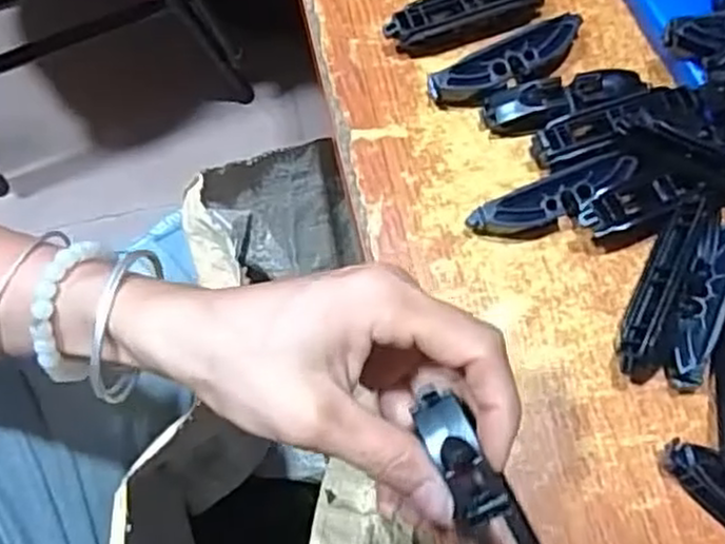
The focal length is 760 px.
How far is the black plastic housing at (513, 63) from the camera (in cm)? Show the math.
Opposite edges: (427, 85), (582, 23)
Real span ≈ 7.9 cm
Span in pixels = √((582 - 427)² + (85 - 23)²) = 167 px
Depth = focal length × real span / span in pixels = 760 × 7.9 / 167 = 36.0 cm
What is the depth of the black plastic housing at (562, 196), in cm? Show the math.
Opposite edges: (473, 233), (638, 160)
Real span ≈ 8.0 cm
Span in pixels = √((638 - 473)² + (233 - 160)²) = 180 px
Depth = focal length × real span / span in pixels = 760 × 8.0 / 180 = 33.8 cm
